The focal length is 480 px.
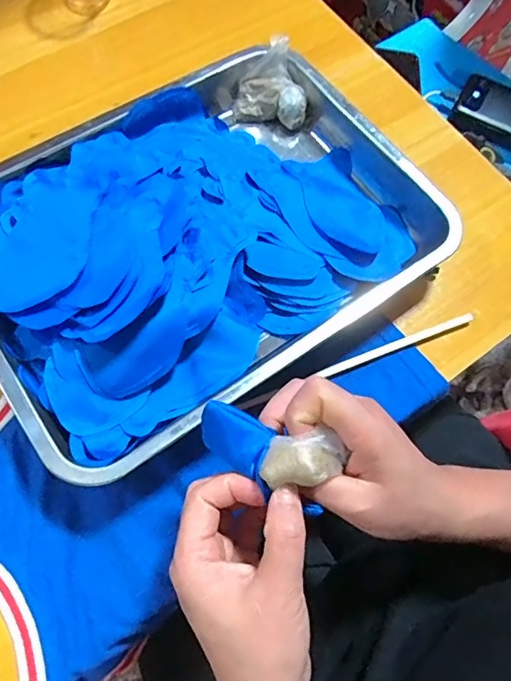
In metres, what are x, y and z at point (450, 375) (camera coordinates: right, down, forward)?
(0.157, 0.028, 0.387)

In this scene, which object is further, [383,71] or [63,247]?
[383,71]

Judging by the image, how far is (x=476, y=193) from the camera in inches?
17.85

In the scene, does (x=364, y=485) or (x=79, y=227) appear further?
(x=79, y=227)

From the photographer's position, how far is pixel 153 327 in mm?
326

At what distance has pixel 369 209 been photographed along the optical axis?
1.417ft

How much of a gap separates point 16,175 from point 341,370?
310mm

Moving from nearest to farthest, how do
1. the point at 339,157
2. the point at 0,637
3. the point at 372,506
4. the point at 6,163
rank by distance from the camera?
the point at 372,506, the point at 0,637, the point at 6,163, the point at 339,157

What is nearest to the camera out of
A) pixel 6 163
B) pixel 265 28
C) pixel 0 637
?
pixel 0 637

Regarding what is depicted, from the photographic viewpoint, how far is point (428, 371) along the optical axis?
0.384 metres

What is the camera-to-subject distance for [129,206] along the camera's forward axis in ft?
1.163

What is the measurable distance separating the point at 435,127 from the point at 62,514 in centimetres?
48.7

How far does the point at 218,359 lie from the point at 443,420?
240mm

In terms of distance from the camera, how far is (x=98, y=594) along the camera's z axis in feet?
1.036

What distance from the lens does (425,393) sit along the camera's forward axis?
375 mm

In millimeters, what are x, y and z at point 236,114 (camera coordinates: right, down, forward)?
(-18, -224, 475)

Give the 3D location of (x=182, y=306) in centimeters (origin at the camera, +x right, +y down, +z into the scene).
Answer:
(-5.1, -2.3, 33.4)

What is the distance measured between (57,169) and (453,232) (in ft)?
1.051

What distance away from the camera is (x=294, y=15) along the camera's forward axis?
576 mm

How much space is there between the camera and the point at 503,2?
3.720ft

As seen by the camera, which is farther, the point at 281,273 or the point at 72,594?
the point at 281,273

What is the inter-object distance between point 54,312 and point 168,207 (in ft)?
0.359

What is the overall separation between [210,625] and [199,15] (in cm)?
64.7
